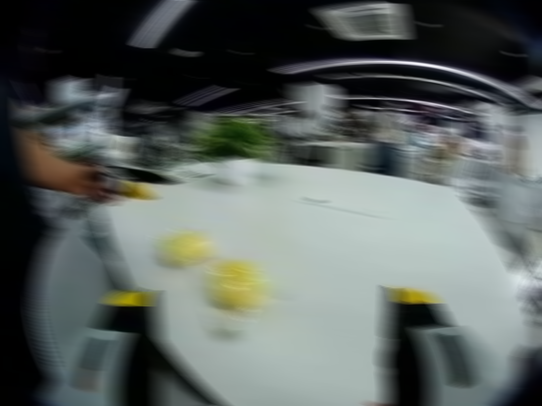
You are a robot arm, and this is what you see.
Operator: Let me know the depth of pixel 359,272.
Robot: 31.3 centimeters
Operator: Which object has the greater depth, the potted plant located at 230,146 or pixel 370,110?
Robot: Pixel 370,110
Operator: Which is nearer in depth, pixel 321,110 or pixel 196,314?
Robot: Pixel 196,314
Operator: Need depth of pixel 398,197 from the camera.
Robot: 68.2 centimeters
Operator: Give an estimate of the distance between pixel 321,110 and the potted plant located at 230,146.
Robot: 494.1 centimeters
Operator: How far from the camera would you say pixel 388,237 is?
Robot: 41.1 centimeters
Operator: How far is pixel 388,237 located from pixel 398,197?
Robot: 37.8 centimeters
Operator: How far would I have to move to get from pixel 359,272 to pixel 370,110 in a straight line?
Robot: 650.2 centimeters
